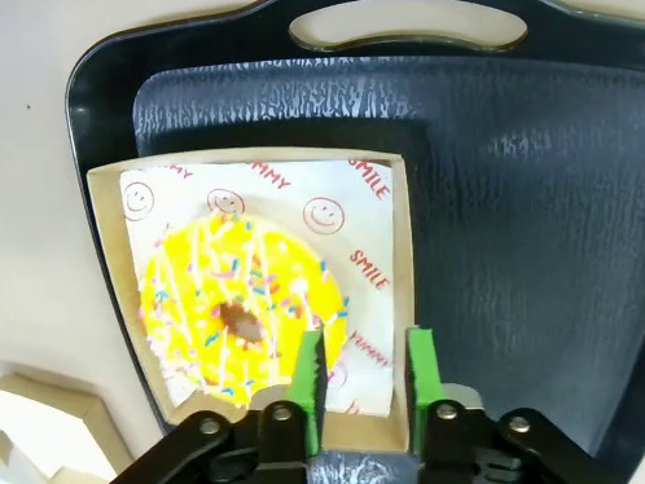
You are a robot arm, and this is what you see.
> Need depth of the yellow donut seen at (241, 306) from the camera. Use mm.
191 mm.
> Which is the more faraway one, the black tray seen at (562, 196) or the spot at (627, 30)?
The black tray seen at (562, 196).
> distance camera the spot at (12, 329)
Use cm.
30.5 cm.
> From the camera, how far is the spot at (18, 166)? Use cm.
23.4 cm.
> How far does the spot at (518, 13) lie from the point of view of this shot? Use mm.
131 mm.
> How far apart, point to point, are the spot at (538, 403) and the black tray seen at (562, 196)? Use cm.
12.2 cm.
